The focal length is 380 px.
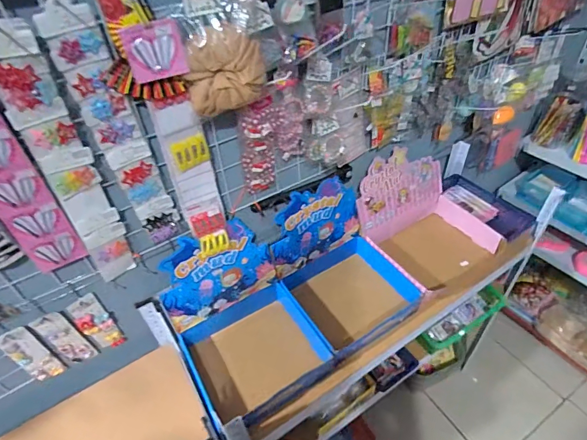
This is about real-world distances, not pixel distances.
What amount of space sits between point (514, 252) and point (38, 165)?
1022mm

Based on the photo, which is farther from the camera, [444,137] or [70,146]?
[444,137]

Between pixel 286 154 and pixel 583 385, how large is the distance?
135.9 centimetres

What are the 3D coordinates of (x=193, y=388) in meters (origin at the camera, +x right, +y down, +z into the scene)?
(-0.199, 0.335, 0.746)

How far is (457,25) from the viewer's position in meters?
0.785

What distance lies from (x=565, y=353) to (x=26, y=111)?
1.670 m

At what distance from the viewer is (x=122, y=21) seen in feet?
1.540

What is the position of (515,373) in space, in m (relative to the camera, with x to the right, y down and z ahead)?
(0.800, 0.554, 1.359)

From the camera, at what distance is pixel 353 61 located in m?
0.689

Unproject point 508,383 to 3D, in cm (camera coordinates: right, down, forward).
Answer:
(77.2, 58.8, 135.3)

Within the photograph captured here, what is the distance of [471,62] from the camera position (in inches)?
34.82

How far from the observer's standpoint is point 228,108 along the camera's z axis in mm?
565

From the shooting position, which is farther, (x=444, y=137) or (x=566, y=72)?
(x=566, y=72)

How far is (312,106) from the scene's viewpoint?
671mm

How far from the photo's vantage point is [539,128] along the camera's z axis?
3.945ft

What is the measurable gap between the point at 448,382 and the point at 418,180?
82.2cm

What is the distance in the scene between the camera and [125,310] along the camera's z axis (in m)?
0.754

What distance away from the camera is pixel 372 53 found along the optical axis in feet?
2.416

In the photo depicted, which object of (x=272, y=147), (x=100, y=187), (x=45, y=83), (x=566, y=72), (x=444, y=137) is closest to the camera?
(x=45, y=83)

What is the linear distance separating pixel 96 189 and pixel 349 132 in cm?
48.9

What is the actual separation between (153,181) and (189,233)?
0.455 ft

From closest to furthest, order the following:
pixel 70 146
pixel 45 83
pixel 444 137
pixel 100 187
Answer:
pixel 45 83
pixel 70 146
pixel 100 187
pixel 444 137

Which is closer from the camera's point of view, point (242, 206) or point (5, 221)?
point (5, 221)
